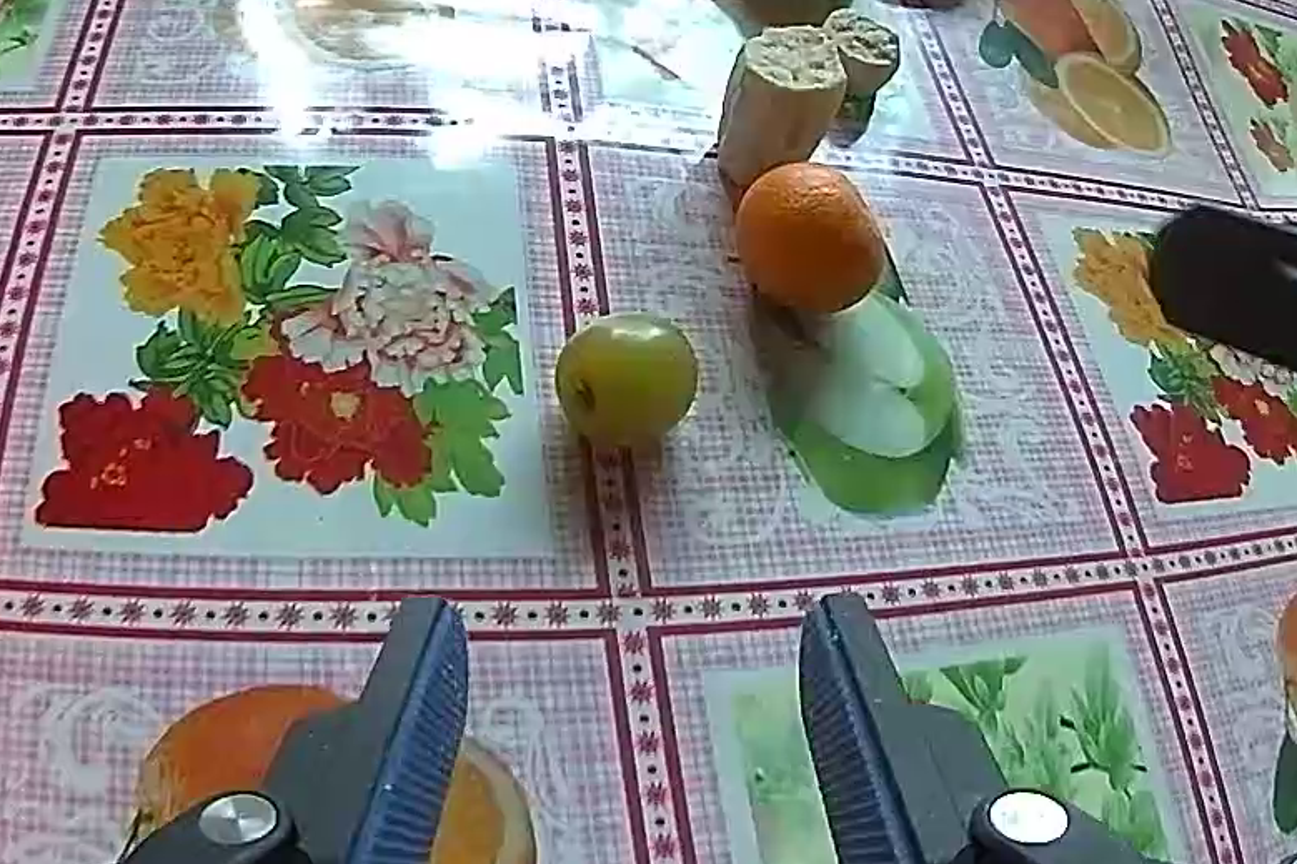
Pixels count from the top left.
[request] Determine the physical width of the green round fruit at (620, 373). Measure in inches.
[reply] ~1.1 inches.
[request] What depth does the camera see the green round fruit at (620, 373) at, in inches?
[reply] ~7.4 inches.
